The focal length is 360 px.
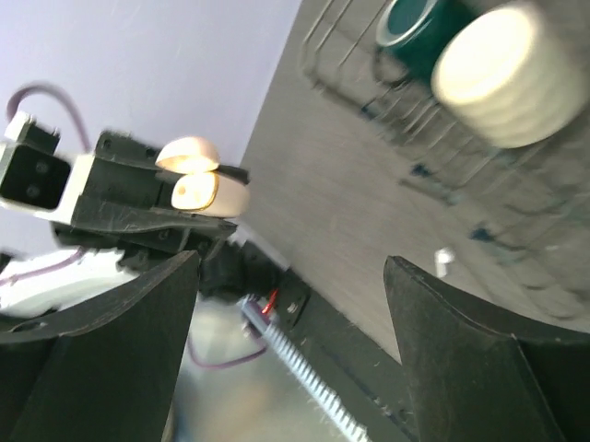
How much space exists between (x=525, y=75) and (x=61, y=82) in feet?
2.185

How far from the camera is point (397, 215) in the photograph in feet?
1.511

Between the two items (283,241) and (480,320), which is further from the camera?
(283,241)

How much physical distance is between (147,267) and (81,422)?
333 millimetres

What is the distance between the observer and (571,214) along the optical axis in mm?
323

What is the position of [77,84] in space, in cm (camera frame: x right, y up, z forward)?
(-37.4, 23.3, 61.1)

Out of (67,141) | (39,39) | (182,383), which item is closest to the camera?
(39,39)

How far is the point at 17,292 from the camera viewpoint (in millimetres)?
415

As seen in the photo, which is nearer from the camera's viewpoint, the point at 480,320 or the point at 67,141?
the point at 480,320

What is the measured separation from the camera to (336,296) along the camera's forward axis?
51.2cm

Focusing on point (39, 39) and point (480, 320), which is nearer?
point (480, 320)

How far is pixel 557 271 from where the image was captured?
0.324m

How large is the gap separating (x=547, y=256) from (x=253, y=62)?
0.654m

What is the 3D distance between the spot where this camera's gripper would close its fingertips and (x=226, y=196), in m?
0.070

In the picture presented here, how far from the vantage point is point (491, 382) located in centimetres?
6.8

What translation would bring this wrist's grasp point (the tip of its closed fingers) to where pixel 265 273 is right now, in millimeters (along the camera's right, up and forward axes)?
(-48, -67, 434)

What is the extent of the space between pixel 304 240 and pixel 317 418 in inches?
10.13

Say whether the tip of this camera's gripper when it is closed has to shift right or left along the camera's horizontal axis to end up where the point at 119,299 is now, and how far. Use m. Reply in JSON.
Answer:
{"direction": "left", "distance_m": 0.044}

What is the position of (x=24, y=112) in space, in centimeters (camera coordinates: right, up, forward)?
(-44.6, 17.7, 58.5)

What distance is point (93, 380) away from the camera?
75 mm

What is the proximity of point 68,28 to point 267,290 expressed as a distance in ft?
1.745

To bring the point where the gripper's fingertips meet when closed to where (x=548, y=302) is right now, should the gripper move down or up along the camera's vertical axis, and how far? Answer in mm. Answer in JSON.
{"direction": "down", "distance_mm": 57}

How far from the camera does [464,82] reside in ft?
0.945

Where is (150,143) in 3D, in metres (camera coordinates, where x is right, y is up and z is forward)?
(-0.290, 0.154, 0.715)

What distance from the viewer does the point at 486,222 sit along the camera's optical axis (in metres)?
0.377

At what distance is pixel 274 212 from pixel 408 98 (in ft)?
0.999

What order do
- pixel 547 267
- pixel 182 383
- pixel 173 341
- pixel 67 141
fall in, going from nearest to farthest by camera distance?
pixel 173 341 → pixel 547 267 → pixel 67 141 → pixel 182 383
